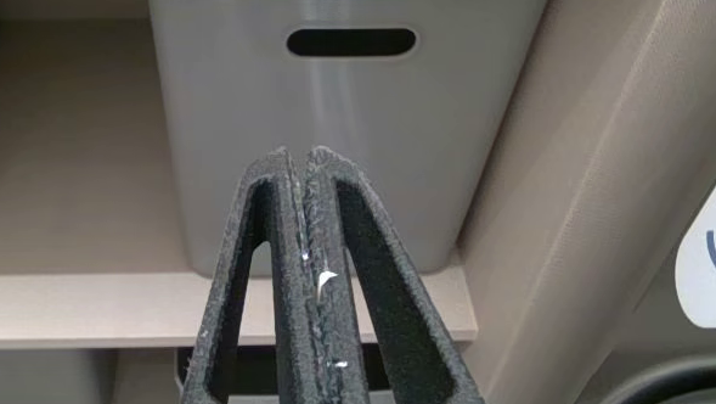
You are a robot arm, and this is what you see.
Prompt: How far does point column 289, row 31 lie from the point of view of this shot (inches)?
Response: Point column 289, row 31 sits about 19.0 inches away.

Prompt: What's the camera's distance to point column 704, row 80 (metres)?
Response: The camera is 0.431 metres from point column 704, row 80.

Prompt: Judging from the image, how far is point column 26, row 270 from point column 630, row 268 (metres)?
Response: Looks like 0.479 metres.

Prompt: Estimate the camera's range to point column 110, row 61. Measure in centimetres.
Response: The depth is 86.3 centimetres.

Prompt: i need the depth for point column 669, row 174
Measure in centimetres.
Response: 47.6 centimetres or so.

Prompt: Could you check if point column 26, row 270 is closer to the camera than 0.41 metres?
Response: No

